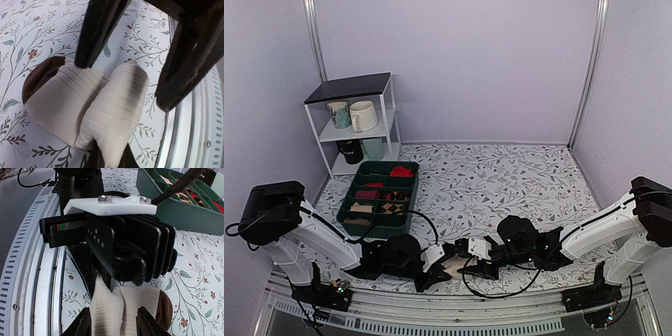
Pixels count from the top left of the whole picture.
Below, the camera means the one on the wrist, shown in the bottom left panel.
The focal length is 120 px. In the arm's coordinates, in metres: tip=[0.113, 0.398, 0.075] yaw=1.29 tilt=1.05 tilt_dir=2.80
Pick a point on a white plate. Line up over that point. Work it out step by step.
White plate: pixel (119, 206)
Going straight down, the gripper lands at: (111, 314)
Error right in the image: about -0.005 m, after correcting for the viewing angle (in raw pixels, the point is right of the landing spot)
Error up in the image: about 0.034 m
Image right, in the arm's axes = (cos(yaw), sin(yaw)) = (cos(1.29), sin(1.29)) = (0.277, 0.961)
Image up, in the arm's axes = (-sin(yaw), cos(yaw)) = (-0.961, 0.277)
Move = error right * image right + error up * image up = -0.005 * (0.277, 0.961) + 0.034 * (-0.961, 0.277) = (-0.034, 0.005) m
New position = tip + move = (0.113, 0.398) + (-0.034, 0.005) = (0.079, 0.403) m
Distance to move = sqrt((-0.034)^2 + 0.005^2) = 0.034 m
Lined up to begin with (within 0.02 m)? 0.034 >= 0.02, so no
